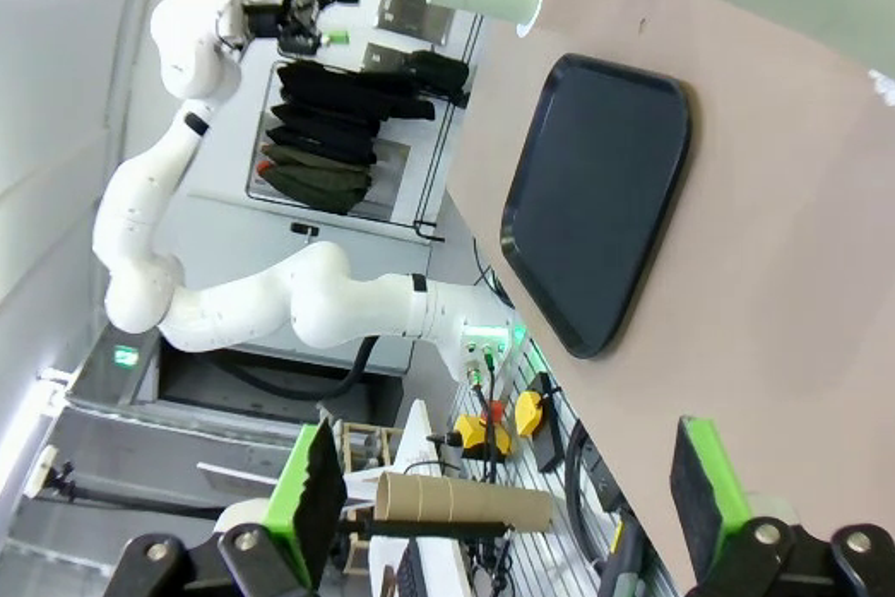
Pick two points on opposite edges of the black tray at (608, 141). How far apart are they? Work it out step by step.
Real size ≈ 26.5 cm
Opposite edges: (550, 322), (633, 68)
Size in the image = √((633 - 550)² + (322 - 68)²) = 267 px
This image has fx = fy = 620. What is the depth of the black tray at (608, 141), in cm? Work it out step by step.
Distance from the camera = focal length × real size / size in the image = 620 × 26.5 / 267 = 61.5 cm
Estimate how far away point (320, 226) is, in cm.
445.1
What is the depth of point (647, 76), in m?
0.53
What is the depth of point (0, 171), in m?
2.19
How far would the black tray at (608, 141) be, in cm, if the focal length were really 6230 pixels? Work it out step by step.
Distance from the camera = focal length × real size / size in the image = 6230 × 26.5 / 267 = 618.3 cm
